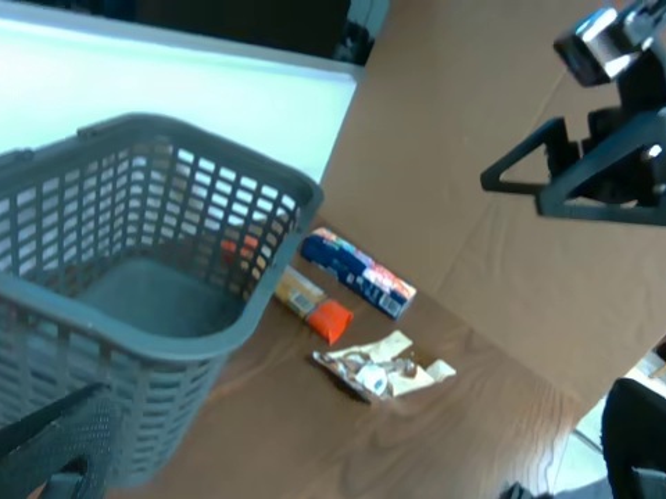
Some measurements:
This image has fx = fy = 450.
- In this image, which is closer: the surface at (0, 207) or the surface at (397, 383)?
- the surface at (0, 207)
- Depth estimate for the surface at (272, 83), please.
- 87.0 centimetres
- How far from the camera would you say the surface at (258, 112) is?
- 88.5 centimetres
